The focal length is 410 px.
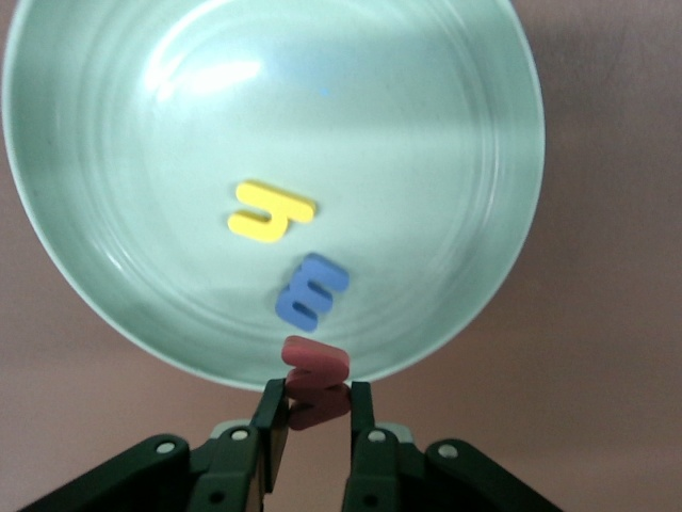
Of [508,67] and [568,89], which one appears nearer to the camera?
[508,67]

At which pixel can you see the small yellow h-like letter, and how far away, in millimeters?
(269,209), 177 millimeters

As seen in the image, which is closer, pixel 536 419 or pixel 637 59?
pixel 637 59

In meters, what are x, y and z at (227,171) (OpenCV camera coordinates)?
(-0.050, -0.038, 0.176)

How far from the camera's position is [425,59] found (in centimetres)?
15.3

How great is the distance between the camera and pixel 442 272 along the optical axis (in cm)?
18.8

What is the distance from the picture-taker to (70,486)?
94 mm

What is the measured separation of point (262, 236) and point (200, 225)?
30 mm

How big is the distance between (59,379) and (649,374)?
33.5 centimetres

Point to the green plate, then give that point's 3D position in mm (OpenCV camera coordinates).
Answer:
[469, 289], at (55, 13, 181)

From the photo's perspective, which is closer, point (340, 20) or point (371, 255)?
point (340, 20)

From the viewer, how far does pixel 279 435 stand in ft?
0.46

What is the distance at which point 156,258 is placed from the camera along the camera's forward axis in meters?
0.19

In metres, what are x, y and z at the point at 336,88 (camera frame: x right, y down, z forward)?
(-0.003, -0.067, 0.161)

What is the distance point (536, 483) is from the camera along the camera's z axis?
0.891 feet

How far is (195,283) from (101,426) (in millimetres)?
128

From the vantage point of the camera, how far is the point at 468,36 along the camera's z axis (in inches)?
5.66

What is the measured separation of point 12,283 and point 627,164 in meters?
0.30

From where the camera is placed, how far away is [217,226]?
187 millimetres
